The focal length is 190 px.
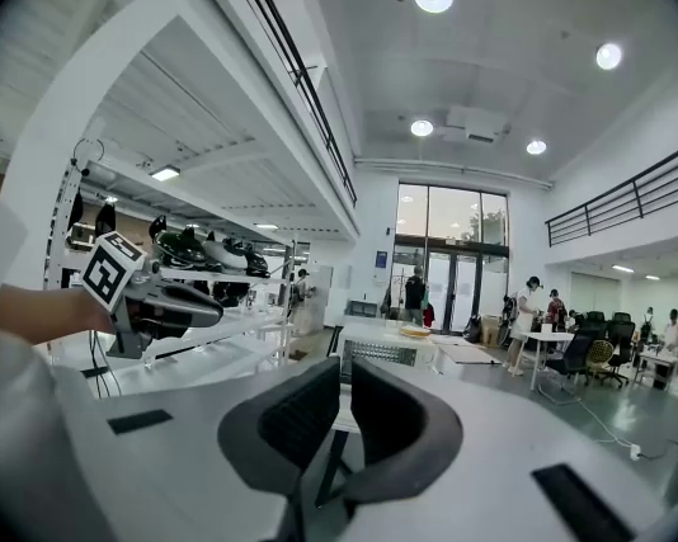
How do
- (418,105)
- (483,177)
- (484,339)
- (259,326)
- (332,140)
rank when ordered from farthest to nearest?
1. (483,177)
2. (484,339)
3. (418,105)
4. (332,140)
5. (259,326)

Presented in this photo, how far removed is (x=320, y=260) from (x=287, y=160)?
349.8 centimetres

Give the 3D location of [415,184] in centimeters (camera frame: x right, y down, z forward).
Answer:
(225.7, -254.2, 508.8)

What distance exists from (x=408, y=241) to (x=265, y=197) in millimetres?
3730

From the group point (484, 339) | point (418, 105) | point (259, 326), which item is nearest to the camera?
point (259, 326)

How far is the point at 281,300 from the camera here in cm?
521.8

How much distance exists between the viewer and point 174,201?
940mm

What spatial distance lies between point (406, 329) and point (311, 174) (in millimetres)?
2047

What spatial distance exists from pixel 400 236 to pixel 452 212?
1.734 meters

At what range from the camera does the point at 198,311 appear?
0.720 feet

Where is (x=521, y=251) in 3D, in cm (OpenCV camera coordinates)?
(497.1, -48.2, 399.9)

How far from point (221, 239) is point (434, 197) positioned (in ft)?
17.746

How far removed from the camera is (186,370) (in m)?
1.204

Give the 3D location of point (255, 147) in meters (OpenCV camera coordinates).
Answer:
(-0.897, -1.304, 1.738)

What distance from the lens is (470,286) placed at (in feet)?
15.189

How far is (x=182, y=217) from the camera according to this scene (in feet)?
4.283

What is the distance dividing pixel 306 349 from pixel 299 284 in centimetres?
180.7

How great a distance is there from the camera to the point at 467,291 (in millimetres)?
4635

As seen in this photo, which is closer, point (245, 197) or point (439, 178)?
point (245, 197)

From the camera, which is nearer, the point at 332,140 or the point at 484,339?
the point at 332,140

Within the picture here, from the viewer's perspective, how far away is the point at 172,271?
858mm

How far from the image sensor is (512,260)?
409.4cm

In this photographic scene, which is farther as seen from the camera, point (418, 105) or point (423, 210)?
point (423, 210)
